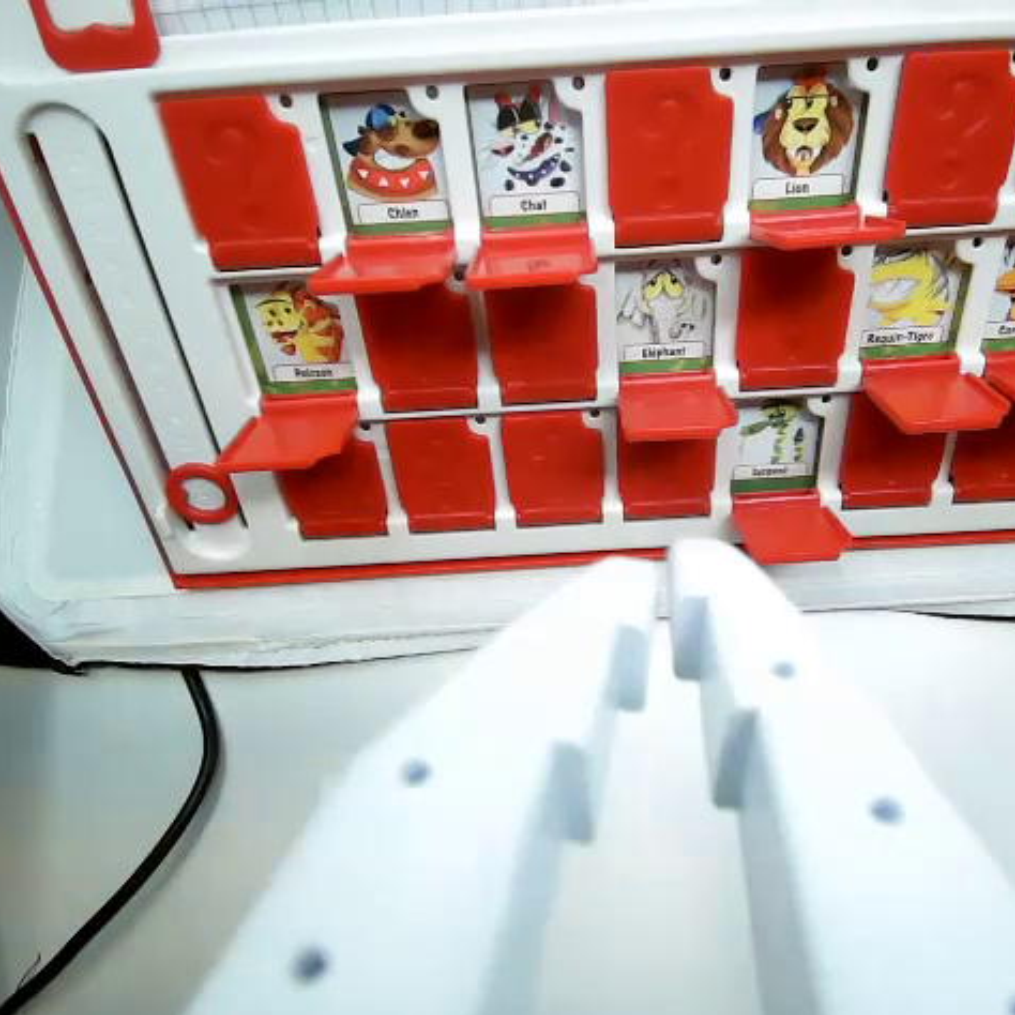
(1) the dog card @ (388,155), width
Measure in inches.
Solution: 1 inch
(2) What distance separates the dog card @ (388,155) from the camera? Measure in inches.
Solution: 7 inches
